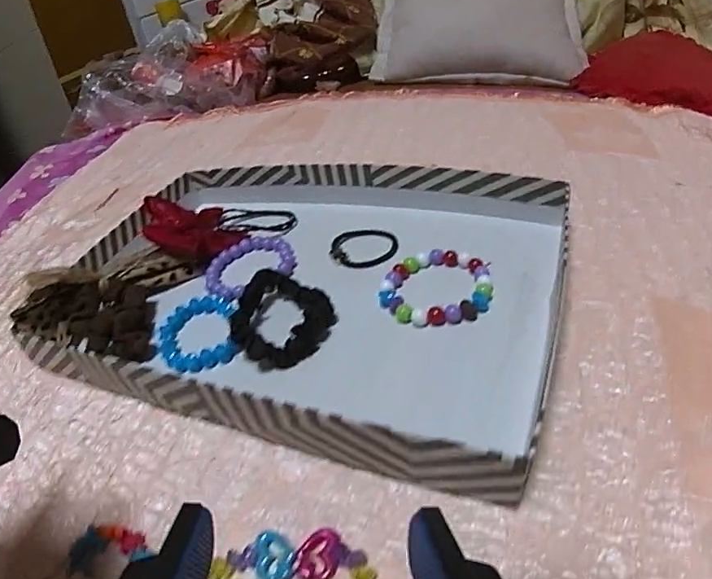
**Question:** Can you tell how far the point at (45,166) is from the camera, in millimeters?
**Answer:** about 733 mm

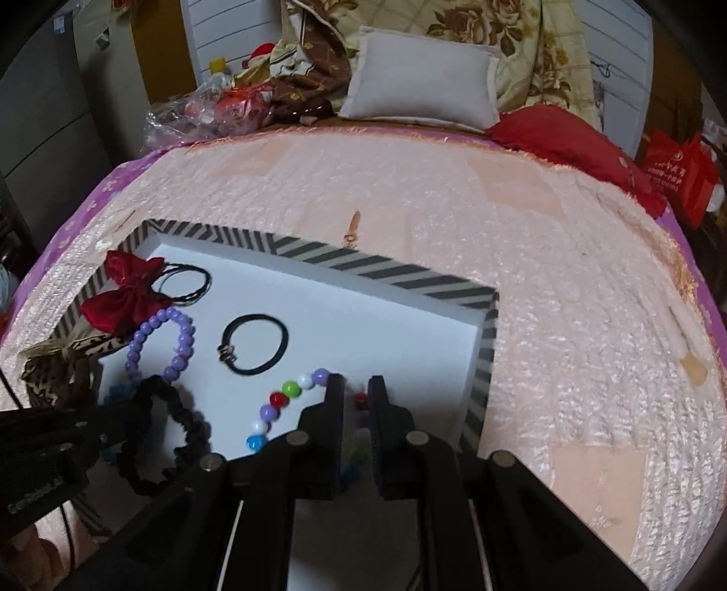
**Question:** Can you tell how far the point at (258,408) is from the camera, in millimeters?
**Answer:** about 139 mm

